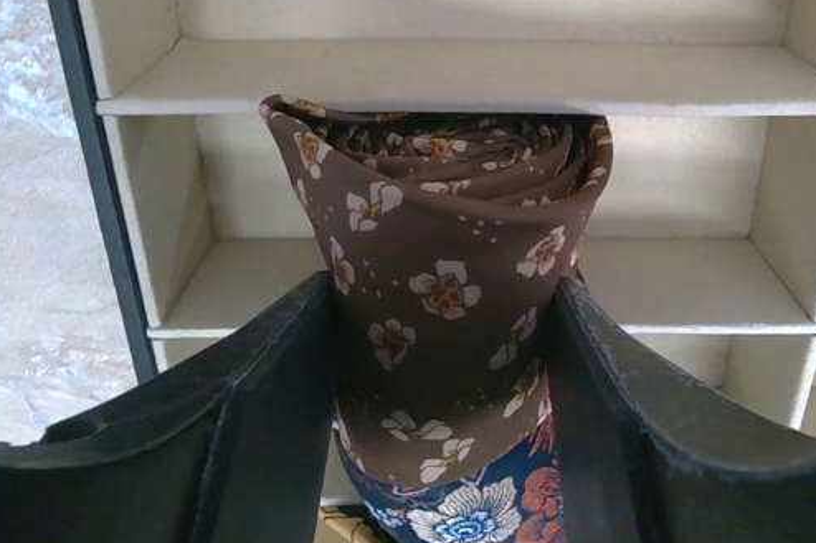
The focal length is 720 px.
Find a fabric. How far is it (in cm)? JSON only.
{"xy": [448, 197], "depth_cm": 11.0}
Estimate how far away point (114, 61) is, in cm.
14.8
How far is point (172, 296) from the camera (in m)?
0.178
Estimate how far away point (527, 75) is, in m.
0.164
